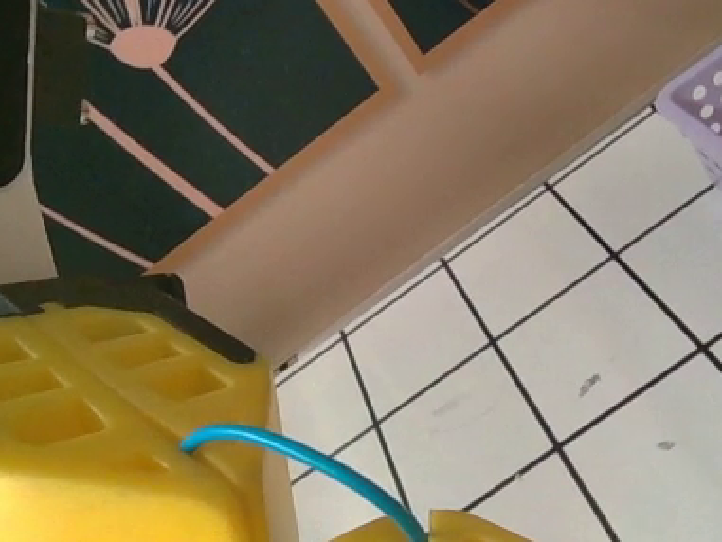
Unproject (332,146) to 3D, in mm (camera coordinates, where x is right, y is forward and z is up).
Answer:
(-22, 605, 99)

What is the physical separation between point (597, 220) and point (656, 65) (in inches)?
7.96

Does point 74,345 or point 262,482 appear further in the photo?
point 74,345

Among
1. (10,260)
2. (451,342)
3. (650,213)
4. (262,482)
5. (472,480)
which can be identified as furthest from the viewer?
(451,342)

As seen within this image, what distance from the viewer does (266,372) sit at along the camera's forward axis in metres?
0.117

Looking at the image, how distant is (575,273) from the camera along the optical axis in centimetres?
50.3

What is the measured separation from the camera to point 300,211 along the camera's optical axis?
62.6 centimetres

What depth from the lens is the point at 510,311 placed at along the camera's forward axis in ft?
1.689

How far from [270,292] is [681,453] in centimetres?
38.0

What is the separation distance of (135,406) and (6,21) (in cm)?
8.0

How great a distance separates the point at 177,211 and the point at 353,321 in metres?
0.166

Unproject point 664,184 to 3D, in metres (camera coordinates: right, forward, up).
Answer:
(0.210, 0.505, 0.060)

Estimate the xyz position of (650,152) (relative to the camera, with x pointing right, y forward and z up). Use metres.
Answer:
(0.211, 0.531, 0.086)

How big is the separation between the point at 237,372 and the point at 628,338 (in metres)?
0.378

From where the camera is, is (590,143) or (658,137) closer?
(658,137)

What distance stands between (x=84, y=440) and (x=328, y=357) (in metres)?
0.511

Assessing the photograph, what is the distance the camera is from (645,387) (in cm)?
42.0

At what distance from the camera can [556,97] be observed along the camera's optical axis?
0.627m

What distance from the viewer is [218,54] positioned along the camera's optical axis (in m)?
0.546

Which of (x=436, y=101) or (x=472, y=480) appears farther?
(x=436, y=101)

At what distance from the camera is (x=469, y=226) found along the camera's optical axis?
600mm

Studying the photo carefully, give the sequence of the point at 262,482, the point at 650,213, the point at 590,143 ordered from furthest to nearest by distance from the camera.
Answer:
the point at 590,143, the point at 650,213, the point at 262,482

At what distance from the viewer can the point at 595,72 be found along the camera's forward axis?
2.042 ft
